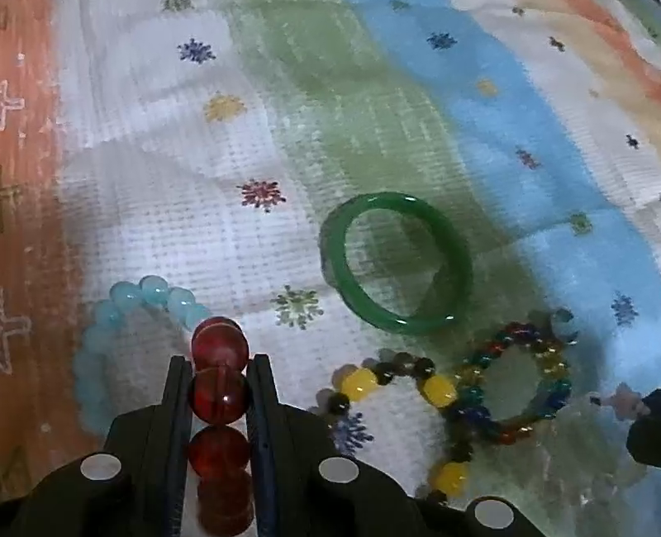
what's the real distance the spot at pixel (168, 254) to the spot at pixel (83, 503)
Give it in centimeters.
Straight line: 15.4 centimeters.
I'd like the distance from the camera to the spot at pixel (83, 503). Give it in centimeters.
Estimated at 6.5 centimeters.
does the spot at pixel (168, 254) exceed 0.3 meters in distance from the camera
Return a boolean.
False
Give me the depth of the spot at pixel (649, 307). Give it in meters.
Approximately 0.282 meters.
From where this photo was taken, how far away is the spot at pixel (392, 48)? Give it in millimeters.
336 millimeters, roughly.
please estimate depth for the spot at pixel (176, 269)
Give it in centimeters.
About 20.6 centimeters from the camera.
